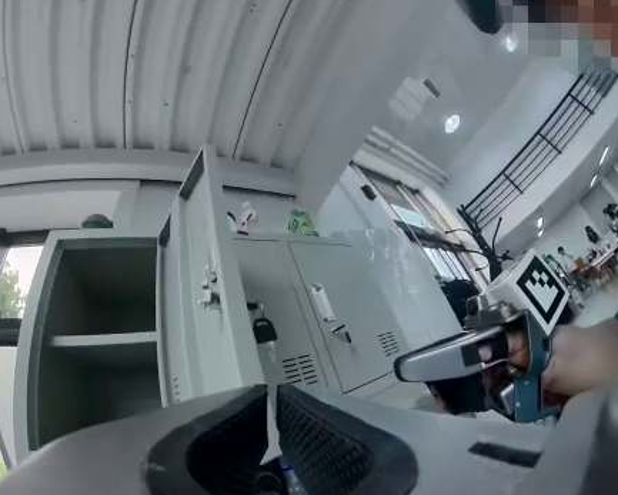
Question: Can you tell me which is farther away, the spot at pixel <271, 106> or the spot at pixel <408, 214>?
Answer: The spot at pixel <408, 214>.

Question: How far off is the spot at pixel <408, 214> from the spot at pixel <276, 236> (meters)?
Answer: 3.79 m.

Question: Distance, the spot at pixel <453, 217> to the spot at pixel <430, 140> (meters)?
Answer: 1.93 m.

Question: Distance of the spot at pixel <360, 364> from camera < 0.3 m? True or false?
Answer: False.

Question: What's the distance from my viewpoint to the spot at pixel <276, 236> (meters)?
Answer: 0.61 m.

